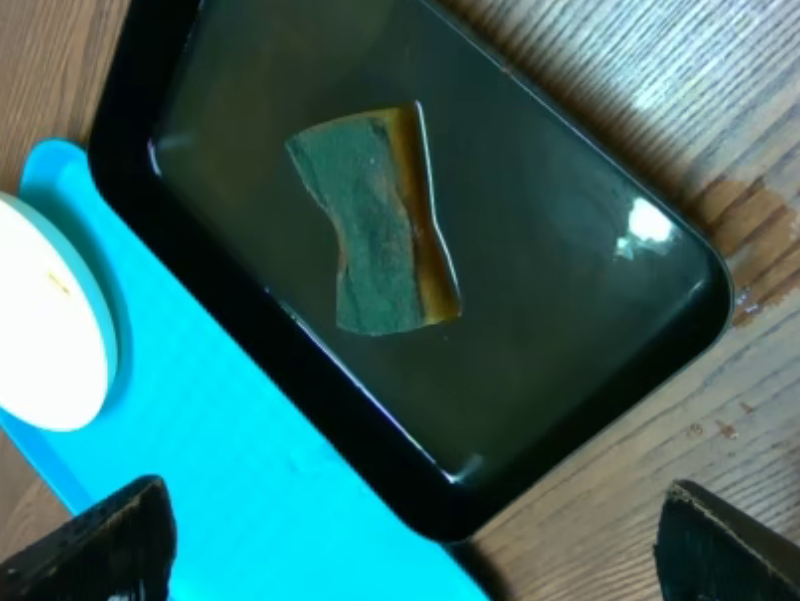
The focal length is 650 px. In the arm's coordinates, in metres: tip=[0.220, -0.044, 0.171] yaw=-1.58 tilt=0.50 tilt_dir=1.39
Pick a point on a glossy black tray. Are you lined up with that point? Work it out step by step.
Glossy black tray: pixel (283, 36)
Going straight down, the gripper lands at: (640, 234)
Error right in the picture ≈ -0.165 m
Error up in the picture ≈ 0.070 m
Picture right, in the arm's axes = (cos(yaw), sin(yaw)) = (cos(-1.58), sin(-1.58)) = (-0.009, -1.000)
Picture up, in the arm's axes = (-sin(yaw), cos(yaw)) = (1.000, -0.009)
Move = error right × picture right + error up × picture up = -0.165 × (-0.009, -1.000) + 0.070 × (1.000, -0.009) = (0.071, 0.164) m
Target = tip + move = (0.220, -0.044) + (0.071, 0.164) = (0.291, 0.120) m
Length of the move = √(0.071² + 0.164²) = 0.179 m
Lined up (within 0.02 m)? 0.179 ≥ 0.02, so no
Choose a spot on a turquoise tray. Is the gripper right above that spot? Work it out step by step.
Turquoise tray: pixel (305, 570)
Going straight down, the gripper lands at: (640, 234)
Error right in the picture ≈ -0.177 m
Error up in the picture ≈ -0.246 m
Picture right, in the arm's axes = (cos(yaw), sin(yaw)) = (cos(-1.58), sin(-1.58)) = (-0.009, -1.000)
Picture up, in the arm's axes = (-sin(yaw), cos(yaw)) = (1.000, -0.009)
Move = error right × picture right + error up × picture up = -0.177 × (-0.009, -1.000) + (-0.246) × (1.000, -0.009) = (-0.244, 0.179) m
Target = tip + move = (0.220, -0.044) + (-0.244, 0.179) = (-0.024, 0.135) m
Length of the move = √((-0.244)² + 0.179²) = 0.303 m
Lined up (within 0.02 m)? 0.303 ≥ 0.02, so no
